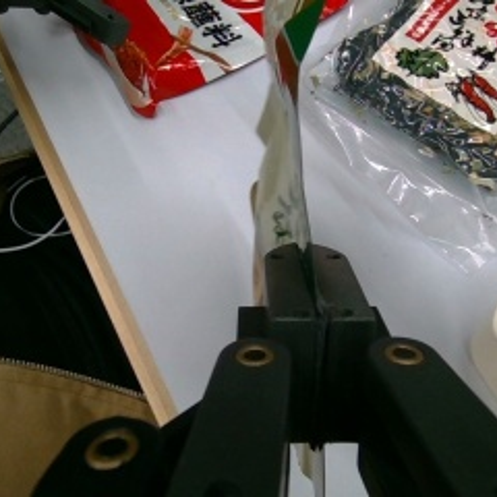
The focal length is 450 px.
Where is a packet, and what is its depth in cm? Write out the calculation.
Location: (193, 42)
Opposite edges: (102, 59), (257, 59)
Span in the image = 257 - 102 = 155 px
Physical span ≈ 11.8 cm
Depth = focal length × physical span / span in the image = 450 × 11.8 / 155 = 34.3 cm
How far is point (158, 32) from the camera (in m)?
0.341
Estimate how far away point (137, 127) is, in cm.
32.9
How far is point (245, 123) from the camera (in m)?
0.324
